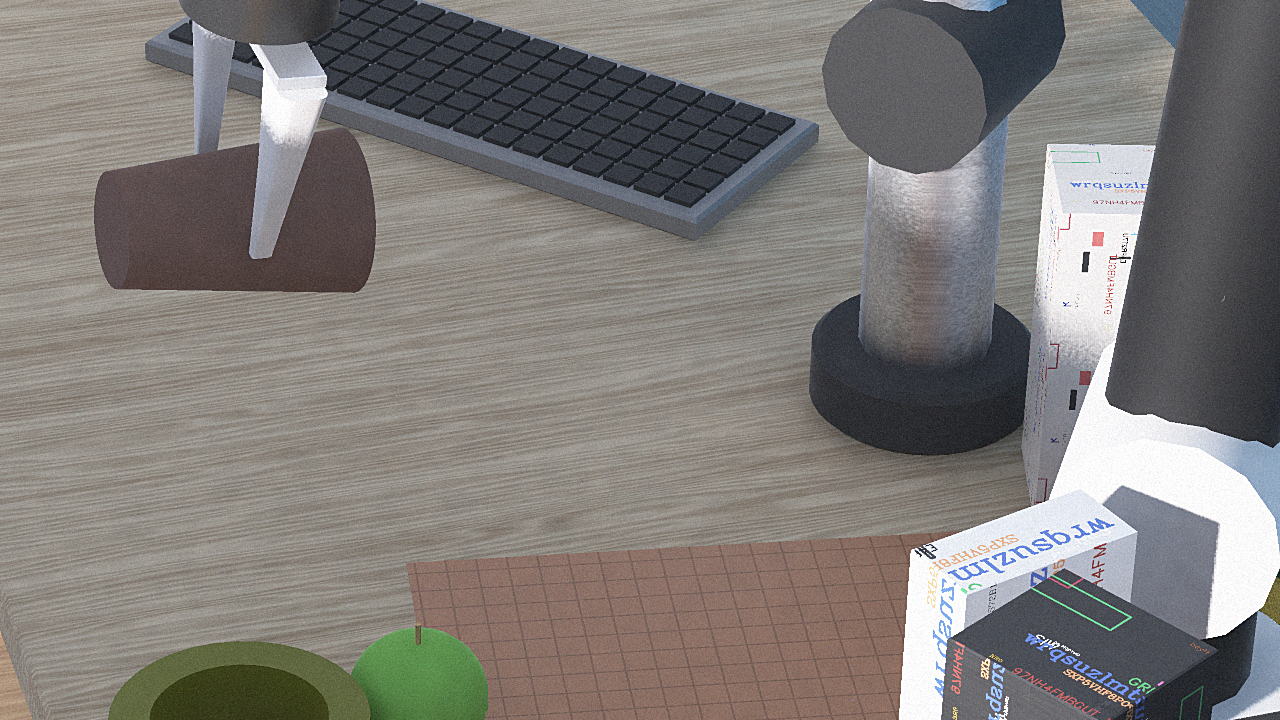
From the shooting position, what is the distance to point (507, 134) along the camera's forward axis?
2390 millimetres

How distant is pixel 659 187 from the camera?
7.696 feet

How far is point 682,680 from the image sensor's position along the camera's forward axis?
6.554 feet

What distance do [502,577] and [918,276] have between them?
0.252 m

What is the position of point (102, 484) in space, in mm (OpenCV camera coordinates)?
(-256, 59, 2121)

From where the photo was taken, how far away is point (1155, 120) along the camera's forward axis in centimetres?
245.9

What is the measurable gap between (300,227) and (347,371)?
26.9 centimetres

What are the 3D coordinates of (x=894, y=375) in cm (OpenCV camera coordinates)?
(12.3, 0.8, 215.8)

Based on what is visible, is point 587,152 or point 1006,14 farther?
point 587,152

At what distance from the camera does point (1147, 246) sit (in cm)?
183.4

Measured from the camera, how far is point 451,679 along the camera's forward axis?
6.266ft

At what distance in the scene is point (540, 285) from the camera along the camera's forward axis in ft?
7.512

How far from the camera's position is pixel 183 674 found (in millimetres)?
1910

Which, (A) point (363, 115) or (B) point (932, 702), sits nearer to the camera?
(B) point (932, 702)

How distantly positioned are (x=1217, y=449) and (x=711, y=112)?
0.633 m

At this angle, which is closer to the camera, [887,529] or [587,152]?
[887,529]

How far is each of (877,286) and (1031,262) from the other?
195 millimetres
